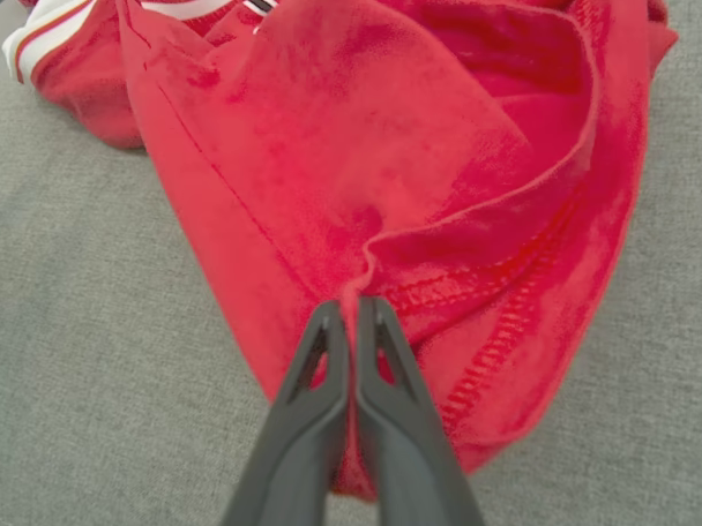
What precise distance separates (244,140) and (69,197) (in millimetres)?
140

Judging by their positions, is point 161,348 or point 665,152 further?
point 161,348

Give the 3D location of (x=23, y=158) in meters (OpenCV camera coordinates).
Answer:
(-0.175, -0.056, 0.296)

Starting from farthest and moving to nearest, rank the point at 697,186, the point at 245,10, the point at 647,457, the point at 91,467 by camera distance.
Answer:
1. the point at 245,10
2. the point at 91,467
3. the point at 697,186
4. the point at 647,457

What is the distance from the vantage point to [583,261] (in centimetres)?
12.7

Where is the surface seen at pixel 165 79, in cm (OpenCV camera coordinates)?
(-5.8, -5.7, 17.5)

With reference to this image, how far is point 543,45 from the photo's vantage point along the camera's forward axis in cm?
14.3

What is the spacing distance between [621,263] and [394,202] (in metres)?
0.07

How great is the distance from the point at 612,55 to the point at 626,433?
90mm

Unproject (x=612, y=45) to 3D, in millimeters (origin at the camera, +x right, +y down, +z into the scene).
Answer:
(64, -53, 140)

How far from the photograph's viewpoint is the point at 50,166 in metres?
0.28

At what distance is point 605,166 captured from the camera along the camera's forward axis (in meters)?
0.13

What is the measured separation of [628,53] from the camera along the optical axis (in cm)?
13.9

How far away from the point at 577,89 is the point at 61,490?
0.653 feet

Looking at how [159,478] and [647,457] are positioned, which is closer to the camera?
[647,457]

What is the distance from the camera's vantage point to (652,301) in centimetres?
15.0

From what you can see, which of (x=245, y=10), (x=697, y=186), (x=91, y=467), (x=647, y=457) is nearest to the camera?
(x=647, y=457)

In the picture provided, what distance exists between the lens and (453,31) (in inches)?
5.99

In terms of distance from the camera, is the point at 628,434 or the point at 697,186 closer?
the point at 628,434

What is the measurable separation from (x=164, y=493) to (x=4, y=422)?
8.7 centimetres

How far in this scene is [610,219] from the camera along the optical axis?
0.422 ft

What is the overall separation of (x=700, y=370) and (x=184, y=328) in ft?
0.51

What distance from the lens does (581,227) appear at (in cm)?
12.9
